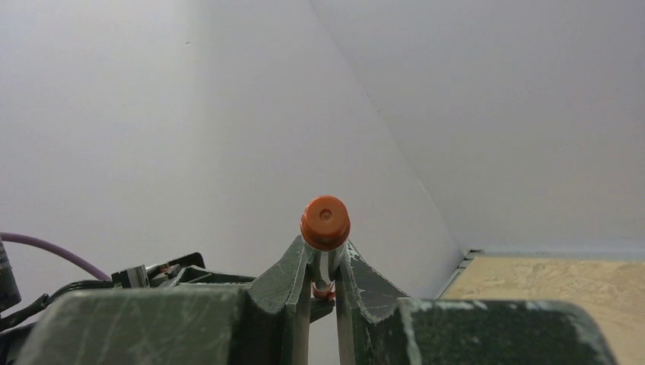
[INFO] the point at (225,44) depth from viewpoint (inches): 24.2
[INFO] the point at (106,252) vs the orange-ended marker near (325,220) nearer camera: orange-ended marker near (325,220)
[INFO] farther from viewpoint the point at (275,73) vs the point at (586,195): point at (275,73)
